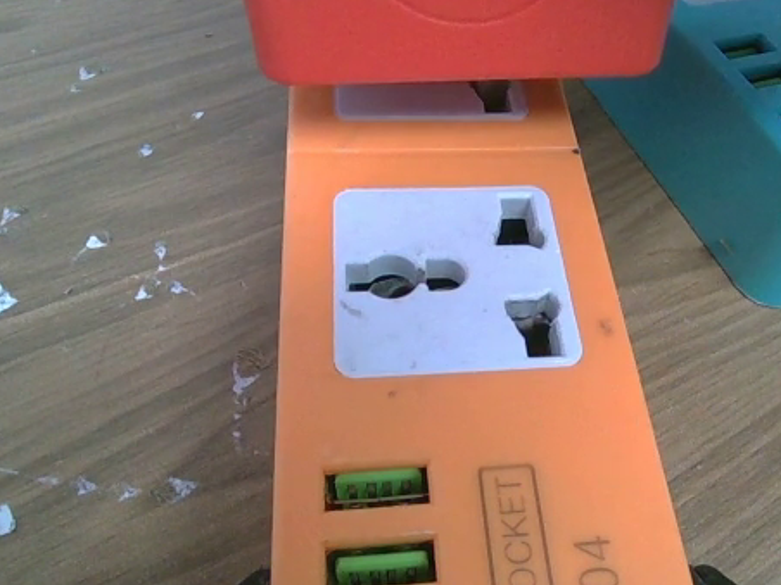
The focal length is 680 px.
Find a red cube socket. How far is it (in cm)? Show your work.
Position in the image: (339, 18)
Endpoints: (249, 17), (669, 17)
Size in pixels = 669 - 249 = 420 px
Physical size ≈ 5.6 cm
Distance from the camera = focal length × physical size / size in pixels = 680 × 5.6 / 420 = 9.1 cm
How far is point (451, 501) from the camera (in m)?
0.084
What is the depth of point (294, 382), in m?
0.090
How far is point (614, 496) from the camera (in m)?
0.086
